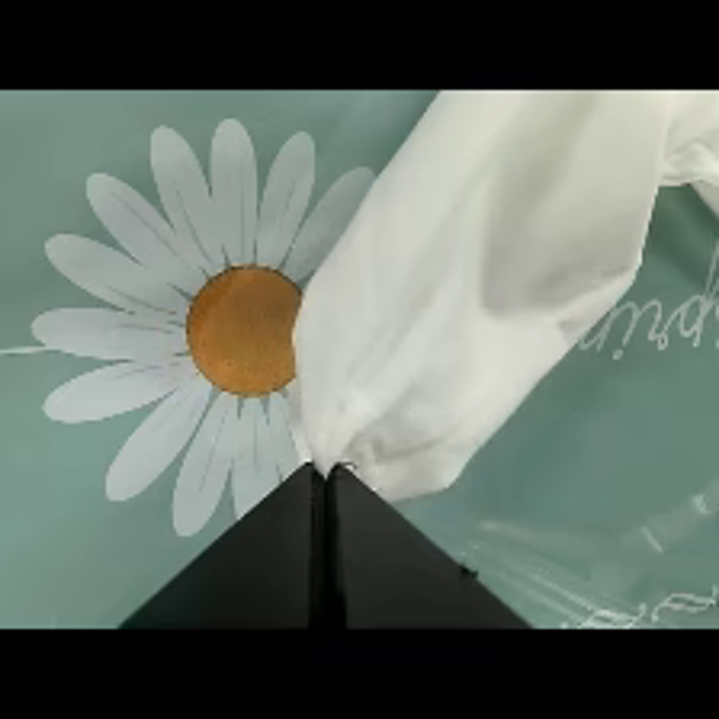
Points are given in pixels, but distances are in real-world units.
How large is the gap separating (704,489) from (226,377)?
19.3cm

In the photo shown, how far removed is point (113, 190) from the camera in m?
0.211

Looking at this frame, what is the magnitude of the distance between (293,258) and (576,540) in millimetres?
143

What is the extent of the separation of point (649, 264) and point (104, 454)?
0.199 metres

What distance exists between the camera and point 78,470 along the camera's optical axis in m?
0.212

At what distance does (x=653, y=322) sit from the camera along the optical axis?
0.281 m

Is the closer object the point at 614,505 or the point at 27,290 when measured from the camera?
the point at 27,290

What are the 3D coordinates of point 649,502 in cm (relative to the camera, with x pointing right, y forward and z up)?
(11.7, 28.7, -4.9)

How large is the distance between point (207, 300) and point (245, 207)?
29mm

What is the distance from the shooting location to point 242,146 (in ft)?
0.730

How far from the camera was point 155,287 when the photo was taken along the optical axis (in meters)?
0.216

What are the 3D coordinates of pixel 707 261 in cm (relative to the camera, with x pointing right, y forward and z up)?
(13.9, 28.8, 4.1)

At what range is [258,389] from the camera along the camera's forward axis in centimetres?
22.9

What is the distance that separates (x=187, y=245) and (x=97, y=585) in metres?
0.099

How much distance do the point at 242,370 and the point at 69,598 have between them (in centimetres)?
8.0

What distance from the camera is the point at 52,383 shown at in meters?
0.208

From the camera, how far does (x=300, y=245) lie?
23.1cm

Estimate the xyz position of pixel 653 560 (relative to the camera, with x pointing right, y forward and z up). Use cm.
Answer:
(11.9, 28.8, -7.1)

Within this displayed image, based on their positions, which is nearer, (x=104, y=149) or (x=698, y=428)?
(x=104, y=149)

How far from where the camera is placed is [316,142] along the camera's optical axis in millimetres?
231
